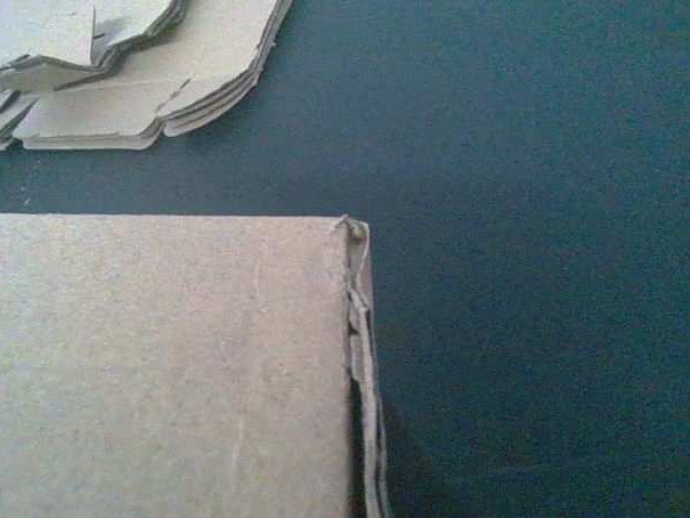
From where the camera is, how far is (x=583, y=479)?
0.16 m

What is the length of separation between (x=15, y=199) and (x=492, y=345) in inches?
15.12

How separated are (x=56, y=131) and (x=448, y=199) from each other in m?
0.32

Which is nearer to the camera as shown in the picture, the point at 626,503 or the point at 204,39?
the point at 626,503

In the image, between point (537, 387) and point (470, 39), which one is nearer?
point (537, 387)

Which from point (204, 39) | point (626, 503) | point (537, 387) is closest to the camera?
point (626, 503)

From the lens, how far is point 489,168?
0.22 metres

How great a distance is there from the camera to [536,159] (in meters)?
0.21

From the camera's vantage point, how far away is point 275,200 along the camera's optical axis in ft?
0.85

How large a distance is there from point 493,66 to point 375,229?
114mm

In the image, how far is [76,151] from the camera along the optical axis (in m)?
0.36

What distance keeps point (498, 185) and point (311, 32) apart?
18.8 centimetres

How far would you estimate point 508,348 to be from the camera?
0.18 m

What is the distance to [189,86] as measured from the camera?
0.32 meters

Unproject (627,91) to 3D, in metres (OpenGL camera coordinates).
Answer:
(0.134, 0.079, -0.212)

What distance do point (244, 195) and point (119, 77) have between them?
19.2 centimetres

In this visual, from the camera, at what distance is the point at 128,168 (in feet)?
1.05

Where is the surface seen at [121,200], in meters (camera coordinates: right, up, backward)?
(-0.157, 0.041, -0.309)

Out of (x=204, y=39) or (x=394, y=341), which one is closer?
(x=394, y=341)

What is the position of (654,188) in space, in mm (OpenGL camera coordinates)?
(131, 30, -189)

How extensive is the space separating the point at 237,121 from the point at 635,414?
0.27 metres

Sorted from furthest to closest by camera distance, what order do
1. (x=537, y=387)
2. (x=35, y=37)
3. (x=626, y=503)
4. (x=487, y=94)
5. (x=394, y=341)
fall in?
(x=35, y=37) → (x=487, y=94) → (x=394, y=341) → (x=537, y=387) → (x=626, y=503)

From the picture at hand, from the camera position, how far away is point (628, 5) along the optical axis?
23.3 centimetres
